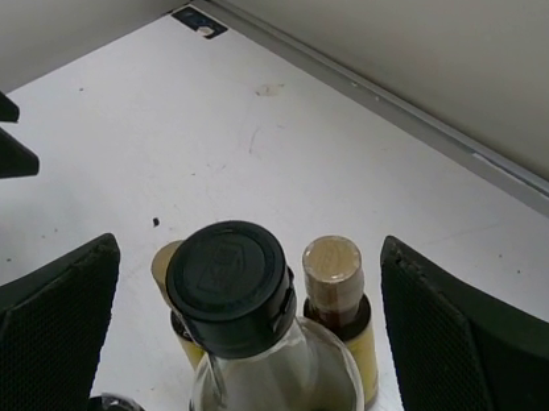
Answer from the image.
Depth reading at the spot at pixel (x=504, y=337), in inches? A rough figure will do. about 3in
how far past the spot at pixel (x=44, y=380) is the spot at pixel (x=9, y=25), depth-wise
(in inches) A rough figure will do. about 24in
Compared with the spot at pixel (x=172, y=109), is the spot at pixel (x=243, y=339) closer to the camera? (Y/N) Y
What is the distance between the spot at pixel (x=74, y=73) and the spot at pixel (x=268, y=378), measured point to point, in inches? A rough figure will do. about 25in
